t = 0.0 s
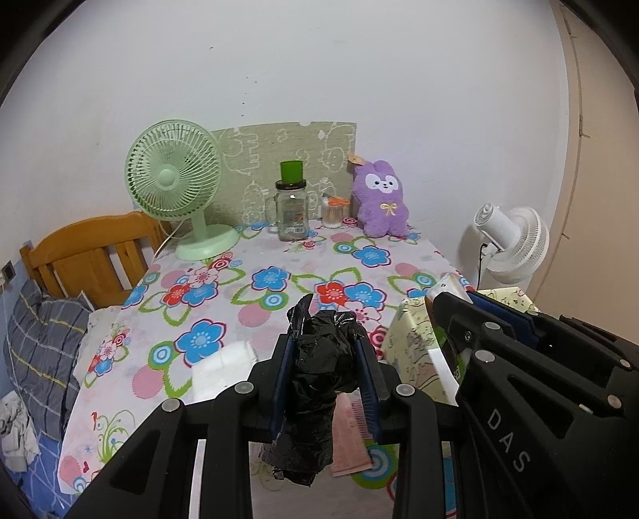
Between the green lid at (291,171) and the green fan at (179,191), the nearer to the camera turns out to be the green fan.
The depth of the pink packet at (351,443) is 21.1 cm.
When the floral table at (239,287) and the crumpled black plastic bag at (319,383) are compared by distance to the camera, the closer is the crumpled black plastic bag.
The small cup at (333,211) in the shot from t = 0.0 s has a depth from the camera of 61.8 cm.
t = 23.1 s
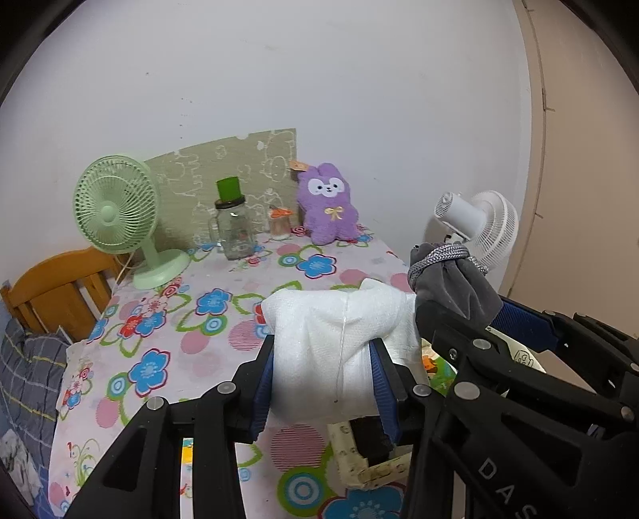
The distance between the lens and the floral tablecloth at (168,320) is 39.0 cm.
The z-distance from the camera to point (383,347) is 10.0 cm.
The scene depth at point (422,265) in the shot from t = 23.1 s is 12.7 cm.
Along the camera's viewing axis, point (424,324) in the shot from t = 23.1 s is 10.9 cm out.
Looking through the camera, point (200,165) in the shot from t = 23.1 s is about 53.9 cm away.
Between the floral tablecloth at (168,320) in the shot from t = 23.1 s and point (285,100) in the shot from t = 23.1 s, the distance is 58.0 cm.
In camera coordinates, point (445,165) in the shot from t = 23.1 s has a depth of 71.3 cm.
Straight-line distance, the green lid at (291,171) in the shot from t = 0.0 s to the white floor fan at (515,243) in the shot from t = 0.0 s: 71.3 cm.
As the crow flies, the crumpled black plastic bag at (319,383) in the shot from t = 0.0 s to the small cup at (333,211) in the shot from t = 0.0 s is 56.8 cm.
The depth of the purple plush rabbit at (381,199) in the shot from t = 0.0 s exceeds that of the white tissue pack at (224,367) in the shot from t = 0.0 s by 32.3 cm.
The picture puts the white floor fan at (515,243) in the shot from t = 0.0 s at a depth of 61.2 cm.
